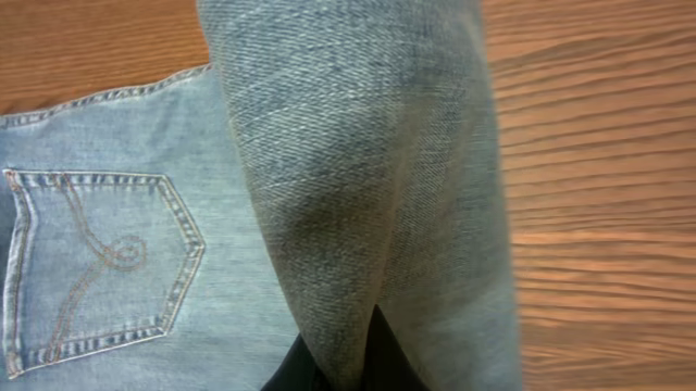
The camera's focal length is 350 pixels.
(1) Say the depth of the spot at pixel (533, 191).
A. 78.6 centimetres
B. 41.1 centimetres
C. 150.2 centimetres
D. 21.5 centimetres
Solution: D.
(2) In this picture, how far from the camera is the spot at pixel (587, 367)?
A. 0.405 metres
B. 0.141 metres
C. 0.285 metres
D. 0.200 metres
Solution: D.
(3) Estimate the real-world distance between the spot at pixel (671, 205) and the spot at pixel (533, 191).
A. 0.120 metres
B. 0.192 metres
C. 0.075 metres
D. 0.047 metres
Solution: C.
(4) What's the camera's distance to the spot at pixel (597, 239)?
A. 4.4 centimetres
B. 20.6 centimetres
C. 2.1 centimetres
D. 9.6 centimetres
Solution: B.
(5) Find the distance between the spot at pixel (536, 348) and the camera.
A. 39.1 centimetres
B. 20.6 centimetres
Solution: B.
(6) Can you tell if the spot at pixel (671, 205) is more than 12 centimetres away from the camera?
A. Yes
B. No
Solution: A.
